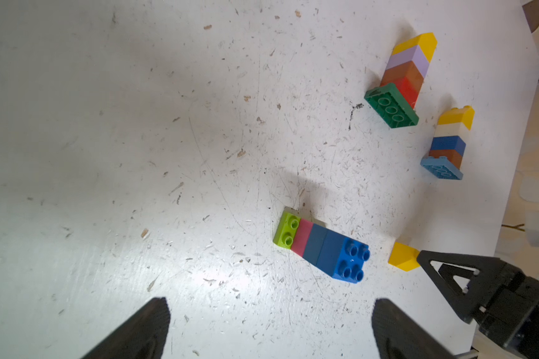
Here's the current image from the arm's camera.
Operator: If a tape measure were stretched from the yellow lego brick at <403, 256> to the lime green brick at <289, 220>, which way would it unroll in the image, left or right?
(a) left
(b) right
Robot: a
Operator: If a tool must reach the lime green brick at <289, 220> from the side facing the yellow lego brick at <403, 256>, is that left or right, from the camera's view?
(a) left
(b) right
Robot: b
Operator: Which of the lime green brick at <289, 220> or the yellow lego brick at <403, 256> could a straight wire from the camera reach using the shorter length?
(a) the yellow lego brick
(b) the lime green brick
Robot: b
